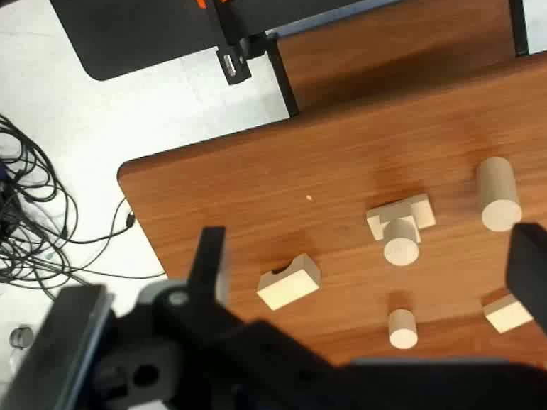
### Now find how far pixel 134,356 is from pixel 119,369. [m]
Somewhere around 0.004 meters.

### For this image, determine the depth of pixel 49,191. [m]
It's about 1.732 meters away.

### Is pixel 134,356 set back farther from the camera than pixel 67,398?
Yes.

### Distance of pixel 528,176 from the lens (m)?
I'd say 0.479 meters.

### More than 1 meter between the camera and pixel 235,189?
No.

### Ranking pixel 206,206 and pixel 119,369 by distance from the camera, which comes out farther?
Pixel 206,206 sits farther back.

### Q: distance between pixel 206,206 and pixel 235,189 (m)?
Around 0.041 meters.

